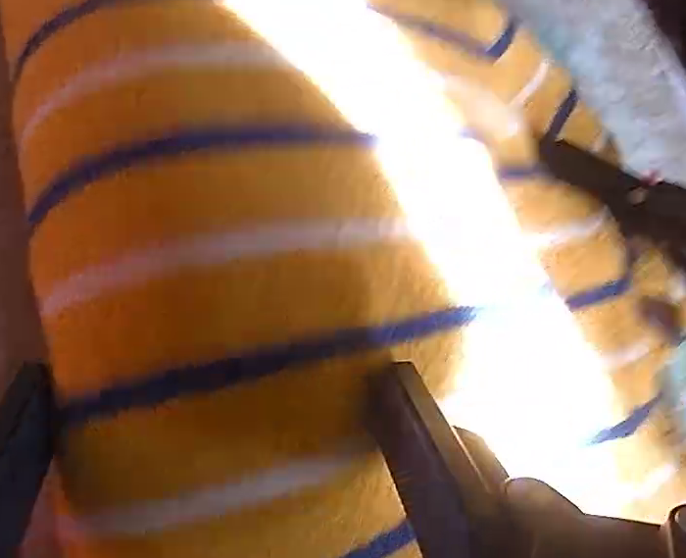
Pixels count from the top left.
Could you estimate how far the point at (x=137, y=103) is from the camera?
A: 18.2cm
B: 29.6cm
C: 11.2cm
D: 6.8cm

C

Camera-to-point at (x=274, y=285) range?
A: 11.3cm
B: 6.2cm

A

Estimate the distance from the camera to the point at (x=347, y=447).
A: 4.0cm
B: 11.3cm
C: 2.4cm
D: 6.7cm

B

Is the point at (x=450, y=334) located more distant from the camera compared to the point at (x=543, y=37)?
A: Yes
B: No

B

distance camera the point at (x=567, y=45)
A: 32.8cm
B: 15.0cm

A

